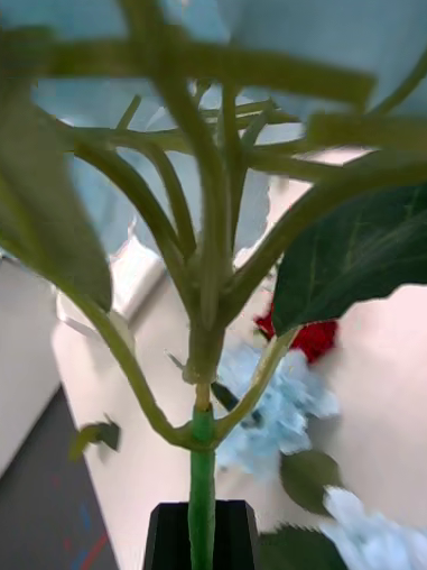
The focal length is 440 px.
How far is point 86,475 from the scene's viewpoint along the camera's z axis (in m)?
2.12

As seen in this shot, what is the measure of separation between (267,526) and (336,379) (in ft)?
0.53

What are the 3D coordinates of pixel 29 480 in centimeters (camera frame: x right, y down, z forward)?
(-110.2, 117.4, 255.2)

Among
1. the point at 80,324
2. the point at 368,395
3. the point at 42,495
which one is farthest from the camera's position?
the point at 42,495

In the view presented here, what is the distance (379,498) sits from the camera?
0.37 metres

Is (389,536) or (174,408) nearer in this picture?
(389,536)

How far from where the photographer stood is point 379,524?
292 millimetres

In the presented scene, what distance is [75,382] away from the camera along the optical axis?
90.6 centimetres

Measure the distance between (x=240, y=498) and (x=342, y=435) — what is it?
13.6cm

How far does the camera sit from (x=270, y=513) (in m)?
0.43

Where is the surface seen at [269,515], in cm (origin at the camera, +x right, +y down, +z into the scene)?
(5.6, 23.0, 43.5)

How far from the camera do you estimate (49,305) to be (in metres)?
2.54

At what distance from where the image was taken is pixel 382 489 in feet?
1.22

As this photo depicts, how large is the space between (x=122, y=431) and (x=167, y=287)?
0.858 ft

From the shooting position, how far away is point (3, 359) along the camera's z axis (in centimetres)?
252.1

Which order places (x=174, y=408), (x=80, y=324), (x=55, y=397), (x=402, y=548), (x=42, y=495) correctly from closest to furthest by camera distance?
(x=402, y=548), (x=174, y=408), (x=80, y=324), (x=42, y=495), (x=55, y=397)

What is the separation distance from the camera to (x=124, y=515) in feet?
1.95

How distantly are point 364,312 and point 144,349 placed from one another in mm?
416

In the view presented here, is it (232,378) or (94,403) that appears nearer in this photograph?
(232,378)

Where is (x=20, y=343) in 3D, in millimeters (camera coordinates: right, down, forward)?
(-1137, 347, 2538)

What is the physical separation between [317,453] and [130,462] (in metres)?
0.33

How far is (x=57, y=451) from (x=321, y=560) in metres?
2.51
